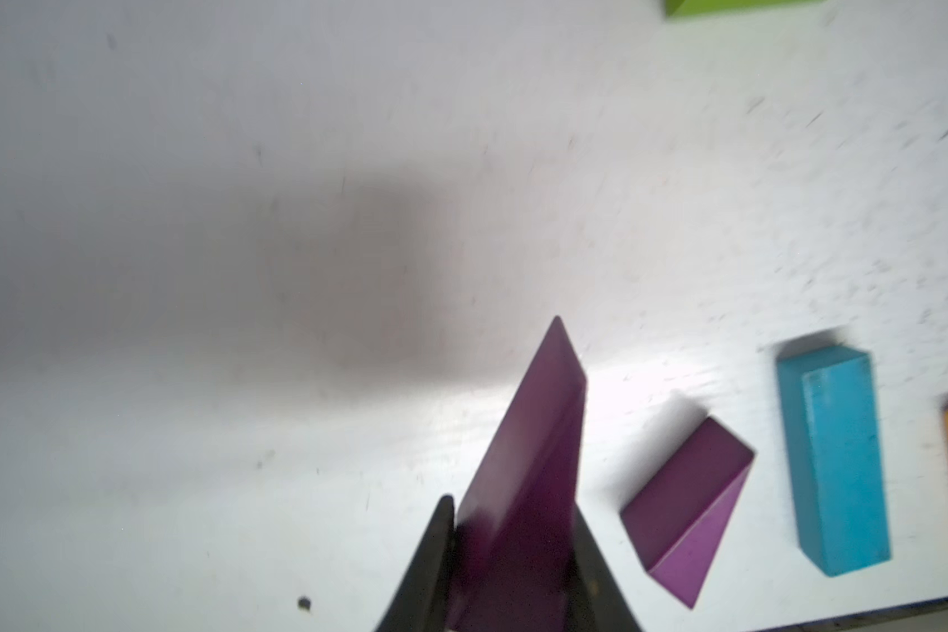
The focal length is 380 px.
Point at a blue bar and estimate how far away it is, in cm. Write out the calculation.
Location: (823, 379)
Edge pixels: (821, 349), (848, 571)
Size in pixels = √((848 − 821)² + (571 − 349)²) = 224 px
True size ≈ 9.2 cm
Depth = focal length × true size / size in pixels = 380 × 9.2 / 224 = 15.6 cm
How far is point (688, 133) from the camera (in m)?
0.144
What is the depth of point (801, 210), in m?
0.151
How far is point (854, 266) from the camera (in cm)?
15.6
